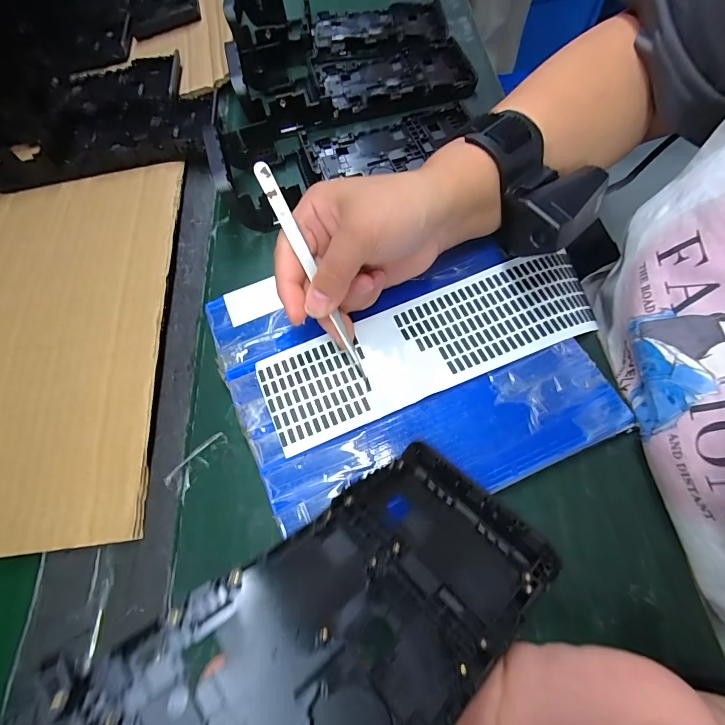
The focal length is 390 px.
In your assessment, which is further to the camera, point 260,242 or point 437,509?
point 260,242

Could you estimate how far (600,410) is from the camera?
22.3cm

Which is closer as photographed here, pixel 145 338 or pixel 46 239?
pixel 145 338

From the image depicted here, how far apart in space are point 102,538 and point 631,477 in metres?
0.292

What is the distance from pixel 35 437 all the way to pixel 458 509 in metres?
0.251

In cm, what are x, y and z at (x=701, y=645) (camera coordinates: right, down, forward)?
(15.3, 12.8, 17.7)

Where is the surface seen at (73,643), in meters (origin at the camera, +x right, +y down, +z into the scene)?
(-0.147, 0.143, 0.200)

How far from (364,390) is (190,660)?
0.488 feet

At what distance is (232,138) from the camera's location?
0.312 m

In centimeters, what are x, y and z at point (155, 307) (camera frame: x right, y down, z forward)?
(-14.2, -3.8, 26.9)

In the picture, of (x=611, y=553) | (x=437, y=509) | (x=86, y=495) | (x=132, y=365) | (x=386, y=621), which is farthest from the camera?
(x=132, y=365)

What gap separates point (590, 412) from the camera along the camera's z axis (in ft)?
0.732

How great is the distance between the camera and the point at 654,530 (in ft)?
0.668

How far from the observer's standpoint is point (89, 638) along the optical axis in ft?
0.655

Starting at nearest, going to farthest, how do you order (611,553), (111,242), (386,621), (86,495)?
(386,621), (611,553), (86,495), (111,242)

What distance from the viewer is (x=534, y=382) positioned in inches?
9.13

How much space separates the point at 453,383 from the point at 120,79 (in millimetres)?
457

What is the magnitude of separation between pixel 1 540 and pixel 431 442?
9.78 inches

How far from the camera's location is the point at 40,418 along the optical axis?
0.243 meters

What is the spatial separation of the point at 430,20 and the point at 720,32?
1.002ft

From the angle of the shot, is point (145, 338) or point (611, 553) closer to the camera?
point (611, 553)

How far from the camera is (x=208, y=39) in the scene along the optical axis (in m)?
0.455

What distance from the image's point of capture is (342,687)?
112 millimetres
